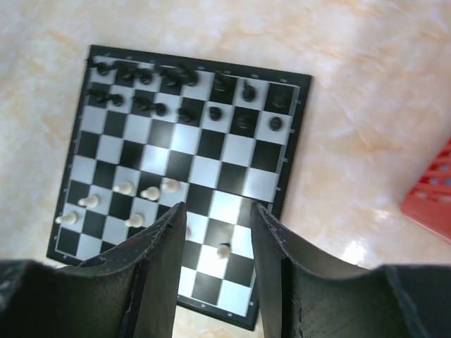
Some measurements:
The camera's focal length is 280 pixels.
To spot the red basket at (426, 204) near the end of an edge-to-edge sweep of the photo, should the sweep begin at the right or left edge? Left
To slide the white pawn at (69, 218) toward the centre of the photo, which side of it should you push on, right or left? Left
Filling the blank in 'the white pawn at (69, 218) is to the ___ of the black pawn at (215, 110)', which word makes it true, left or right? Left
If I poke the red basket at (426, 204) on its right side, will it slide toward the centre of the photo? Yes
